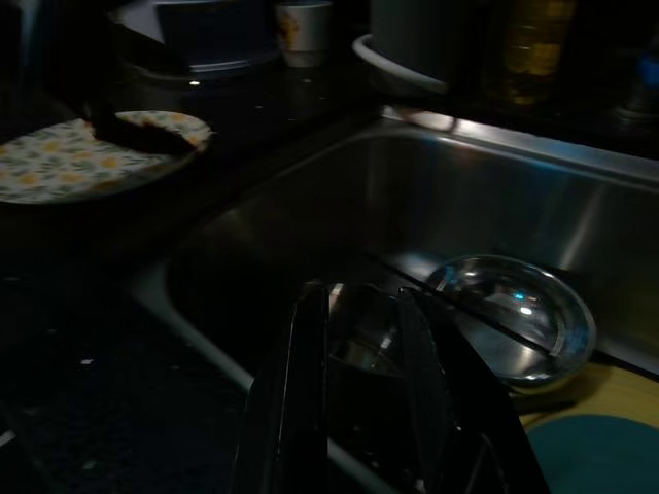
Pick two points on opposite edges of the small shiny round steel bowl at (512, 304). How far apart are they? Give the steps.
Real span ≈ 15.9 cm
Edge pixels: (473, 255), (570, 376)
Apparent span = √((570 − 473)² + (376 − 255)²) = 155 px
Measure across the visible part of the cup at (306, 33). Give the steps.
Real span ≈ 7.5 cm
Edge pixels: (278, 33), (328, 33)
Apparent span = 328 − 278 = 50 px
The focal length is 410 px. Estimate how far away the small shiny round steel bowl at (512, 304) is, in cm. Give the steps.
Distance = focal length × real span / apparent span = 410 × 15.9 / 155 = 42.1 cm
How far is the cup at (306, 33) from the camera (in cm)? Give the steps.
Distance = focal length × real span / apparent span = 410 × 7.5 / 50 = 61.5 cm
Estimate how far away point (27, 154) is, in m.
0.373
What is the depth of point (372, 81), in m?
0.527
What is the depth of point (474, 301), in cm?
45.9
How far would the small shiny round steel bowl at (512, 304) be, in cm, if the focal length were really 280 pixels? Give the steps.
Distance = focal length × real span / apparent span = 280 × 15.9 / 155 = 28.7 cm
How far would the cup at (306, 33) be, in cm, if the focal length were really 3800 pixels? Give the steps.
Distance = focal length × real span / apparent span = 3800 × 7.5 / 50 = 570.0 cm
